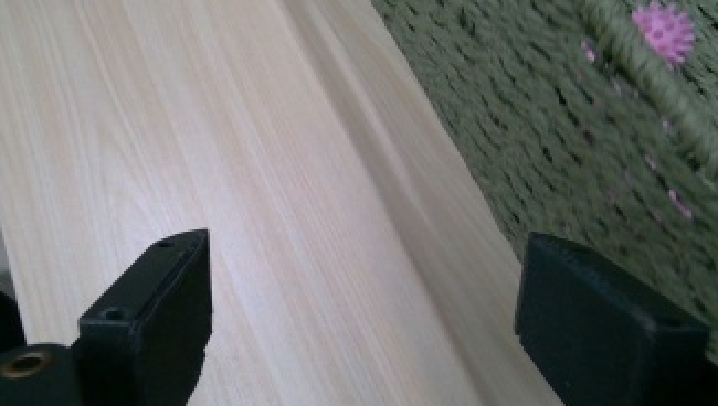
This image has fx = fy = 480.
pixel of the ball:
column 663, row 27
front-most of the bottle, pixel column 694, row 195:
No bottle visible
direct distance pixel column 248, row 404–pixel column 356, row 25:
200 mm
